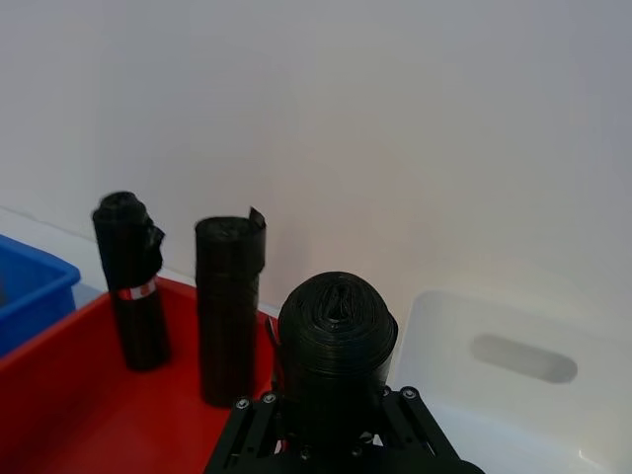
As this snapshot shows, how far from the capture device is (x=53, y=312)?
0.338 m

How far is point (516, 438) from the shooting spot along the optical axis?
1.054ft

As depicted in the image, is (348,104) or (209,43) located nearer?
(348,104)

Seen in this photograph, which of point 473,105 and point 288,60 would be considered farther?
point 288,60

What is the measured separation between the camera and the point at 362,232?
0.360 m

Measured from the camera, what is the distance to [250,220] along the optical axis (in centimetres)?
26.9

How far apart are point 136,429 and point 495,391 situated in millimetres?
292

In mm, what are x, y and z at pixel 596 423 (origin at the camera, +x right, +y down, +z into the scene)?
(220, 144, 299)

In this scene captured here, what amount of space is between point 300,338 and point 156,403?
27.0 centimetres

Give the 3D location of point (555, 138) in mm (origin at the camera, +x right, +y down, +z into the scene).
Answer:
(167, -68, 267)

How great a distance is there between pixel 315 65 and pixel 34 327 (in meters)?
0.320

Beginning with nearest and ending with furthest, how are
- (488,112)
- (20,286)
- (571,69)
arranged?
(571,69), (488,112), (20,286)

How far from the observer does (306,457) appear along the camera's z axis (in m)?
0.107

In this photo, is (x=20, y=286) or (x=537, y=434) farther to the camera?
(x=20, y=286)

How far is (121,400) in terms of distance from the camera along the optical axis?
0.319 metres

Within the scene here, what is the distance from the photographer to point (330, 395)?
0.358ft

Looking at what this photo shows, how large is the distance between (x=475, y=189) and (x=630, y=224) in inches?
4.18

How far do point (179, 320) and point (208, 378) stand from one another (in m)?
0.068

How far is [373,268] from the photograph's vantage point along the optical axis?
1.222 ft

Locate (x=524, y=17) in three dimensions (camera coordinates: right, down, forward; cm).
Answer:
(13.4, -14.0, 24.5)

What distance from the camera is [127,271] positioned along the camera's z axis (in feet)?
0.952

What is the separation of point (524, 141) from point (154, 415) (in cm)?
35.2

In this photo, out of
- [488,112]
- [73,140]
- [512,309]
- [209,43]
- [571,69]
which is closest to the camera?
[571,69]
